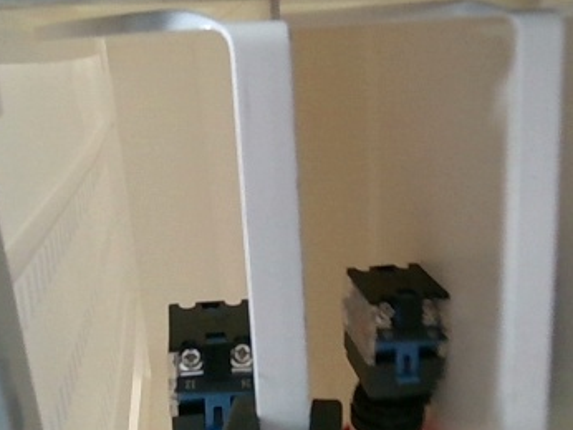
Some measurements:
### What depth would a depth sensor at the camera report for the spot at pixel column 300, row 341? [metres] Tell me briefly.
0.142 meters.

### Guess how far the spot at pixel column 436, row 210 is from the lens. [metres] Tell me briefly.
About 0.237 meters from the camera.

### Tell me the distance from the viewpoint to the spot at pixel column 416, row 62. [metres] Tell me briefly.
Around 0.248 meters.

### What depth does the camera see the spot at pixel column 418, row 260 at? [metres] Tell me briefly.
Roughly 0.266 meters from the viewpoint.

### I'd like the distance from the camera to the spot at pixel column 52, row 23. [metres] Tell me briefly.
Roughly 0.152 meters.

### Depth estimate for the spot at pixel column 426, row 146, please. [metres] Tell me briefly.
Somewhere near 0.242 meters.

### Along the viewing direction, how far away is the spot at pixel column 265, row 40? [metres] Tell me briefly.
Maybe 0.126 meters.

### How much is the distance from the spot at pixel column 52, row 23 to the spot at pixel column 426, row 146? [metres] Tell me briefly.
Around 0.141 meters.

